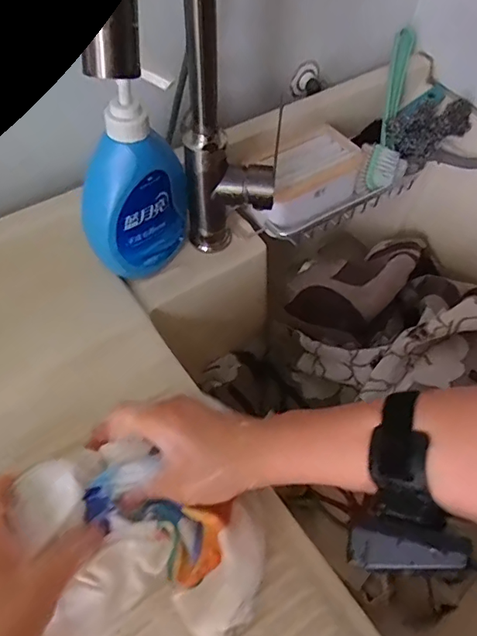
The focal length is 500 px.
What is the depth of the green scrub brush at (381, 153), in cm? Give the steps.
Edges: (414, 30), (370, 193)
Physical size parallel to the image plane ≈ 20.5 cm
Apparent size = √((414 − 370)² + (193 − 30)²) = 169 px
Distance from the camera = focal length × physical size ÷ apparent size = 500 × 20.5 ÷ 169 = 60.7 cm
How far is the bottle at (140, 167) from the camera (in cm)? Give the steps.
Edges: (129, 79), (129, 279)
Physical size parallel to the image plane ≈ 17.8 cm
Apparent size = 279 − 79 = 200 px
Distance from the camera = focal length × physical size ÷ apparent size = 500 × 17.8 ÷ 200 = 44.5 cm
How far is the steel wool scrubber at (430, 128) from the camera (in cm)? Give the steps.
Edges: (395, 150), (466, 100)
Physical size parallel to the image plane ≈ 10.5 cm
Apparent size = √((466 − 395)² + (150 − 100)²) = 87 px
Distance from the camera = focal length × physical size ÷ apparent size = 500 × 10.5 ÷ 87 = 60.3 cm
